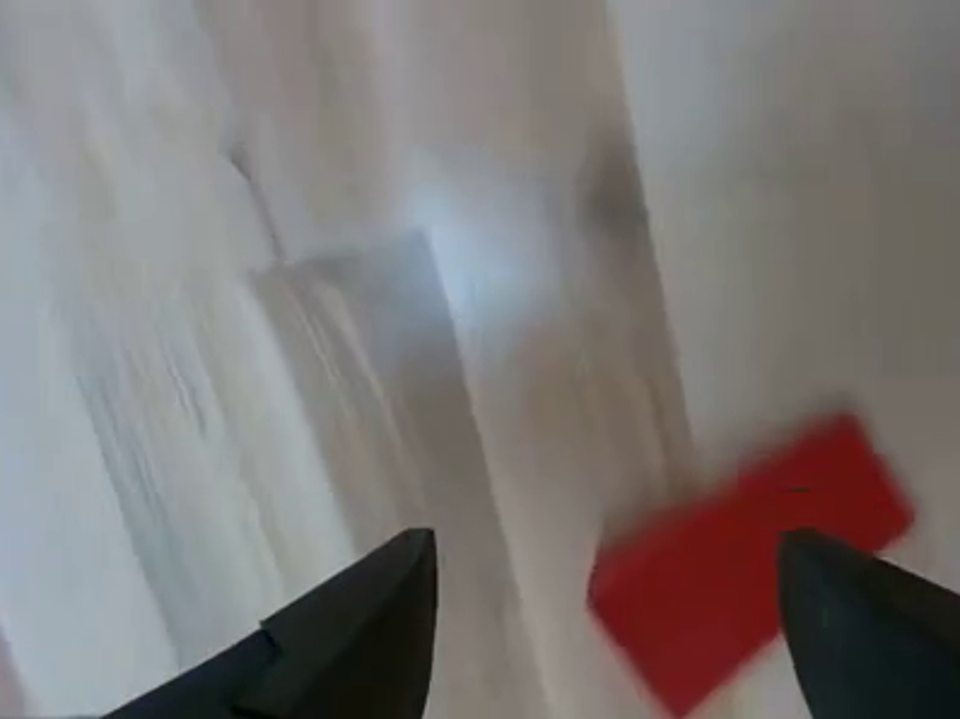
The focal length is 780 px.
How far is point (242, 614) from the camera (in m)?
0.182
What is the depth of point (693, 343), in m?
0.156
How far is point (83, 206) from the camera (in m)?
0.165
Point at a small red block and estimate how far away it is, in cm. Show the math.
Location: (748, 563)
Opposite edges: (621, 650), (872, 446)
Apparent size = sqrt((872 - 621)^2 + (650 - 446)^2) = 323 px
True size: about 6.4 cm
Depth = focal length * true size / apparent size = 780 * 6.4 / 323 = 15.5 cm
